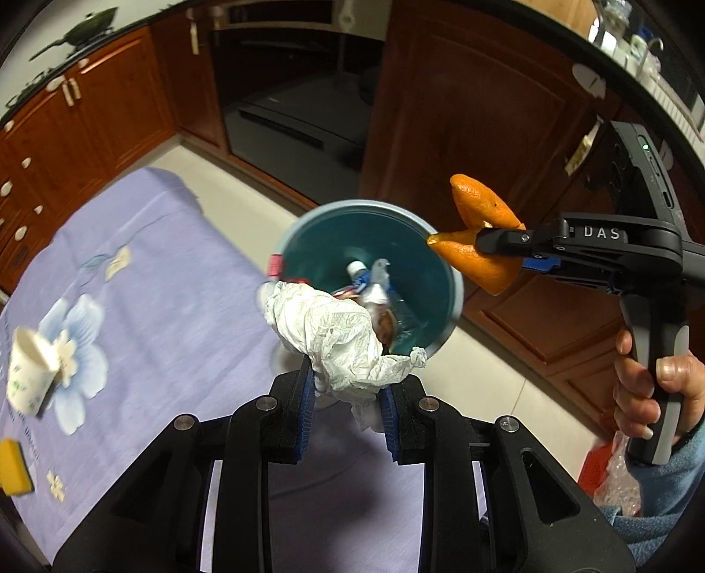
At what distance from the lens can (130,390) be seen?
0.557 ft

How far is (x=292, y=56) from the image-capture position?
0.419 meters

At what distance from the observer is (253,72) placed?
513 mm

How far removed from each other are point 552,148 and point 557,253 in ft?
0.983

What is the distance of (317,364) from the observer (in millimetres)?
99

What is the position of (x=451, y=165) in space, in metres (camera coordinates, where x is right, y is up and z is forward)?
(0.191, 0.217, 0.423)

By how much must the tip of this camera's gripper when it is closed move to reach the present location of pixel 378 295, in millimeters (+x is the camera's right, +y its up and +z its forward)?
(44, 24, 211)

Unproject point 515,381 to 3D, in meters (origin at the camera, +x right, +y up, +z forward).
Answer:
(0.532, -0.295, 0.680)

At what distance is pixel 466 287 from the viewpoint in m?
0.622

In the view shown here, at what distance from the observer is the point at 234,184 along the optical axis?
971mm

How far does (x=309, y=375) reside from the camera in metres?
0.096

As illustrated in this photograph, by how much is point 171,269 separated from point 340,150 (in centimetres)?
47.8

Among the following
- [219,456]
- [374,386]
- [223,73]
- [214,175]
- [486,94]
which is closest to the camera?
[219,456]

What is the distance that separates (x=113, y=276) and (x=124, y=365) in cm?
10.6

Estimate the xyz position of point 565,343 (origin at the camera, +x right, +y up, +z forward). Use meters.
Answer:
(0.547, -0.141, 0.494)

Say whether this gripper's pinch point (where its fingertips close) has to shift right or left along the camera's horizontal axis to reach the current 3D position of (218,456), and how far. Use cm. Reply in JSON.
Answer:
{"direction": "left", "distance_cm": 3.7}

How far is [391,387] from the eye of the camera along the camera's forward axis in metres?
0.090

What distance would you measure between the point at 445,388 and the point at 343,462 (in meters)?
0.598

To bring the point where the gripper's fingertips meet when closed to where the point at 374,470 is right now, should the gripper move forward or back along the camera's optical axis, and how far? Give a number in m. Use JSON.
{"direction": "forward", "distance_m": 0.034}

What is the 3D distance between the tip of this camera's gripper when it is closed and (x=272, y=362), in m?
0.092

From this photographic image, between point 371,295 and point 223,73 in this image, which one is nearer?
point 371,295

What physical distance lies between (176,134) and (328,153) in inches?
41.01

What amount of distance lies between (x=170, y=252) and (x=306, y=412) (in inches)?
9.53

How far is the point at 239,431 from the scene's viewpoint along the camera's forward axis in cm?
6.2

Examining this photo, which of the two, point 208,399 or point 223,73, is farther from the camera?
point 223,73

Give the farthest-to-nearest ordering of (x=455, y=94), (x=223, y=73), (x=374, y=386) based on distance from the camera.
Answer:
(x=223, y=73) → (x=455, y=94) → (x=374, y=386)

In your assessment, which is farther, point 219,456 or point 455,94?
point 455,94
